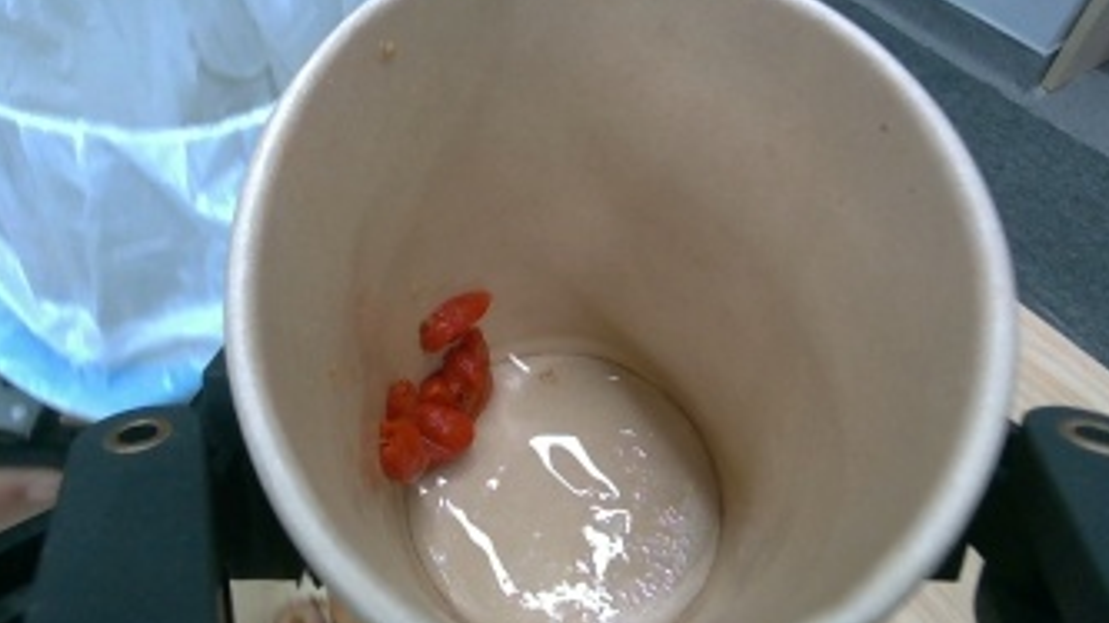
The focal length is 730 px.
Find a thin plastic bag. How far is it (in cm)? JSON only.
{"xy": [104, 38], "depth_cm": 31.8}
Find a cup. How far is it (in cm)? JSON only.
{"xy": [591, 131], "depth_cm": 12.5}
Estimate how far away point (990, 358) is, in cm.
6.7
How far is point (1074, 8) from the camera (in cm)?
128.0
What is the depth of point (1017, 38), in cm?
137.6
